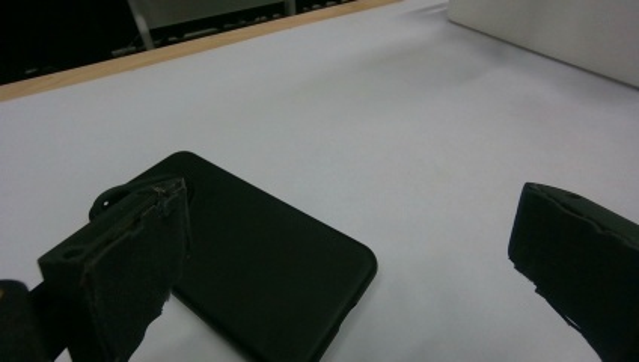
matte black rubbery phone case (x, y): x=264, y=272
viewer distance to the surface at x=92, y=180 (mm): 222
larger camera distance the surface at x=415, y=261 or the surface at x=332, y=61: surface at x=332, y=61
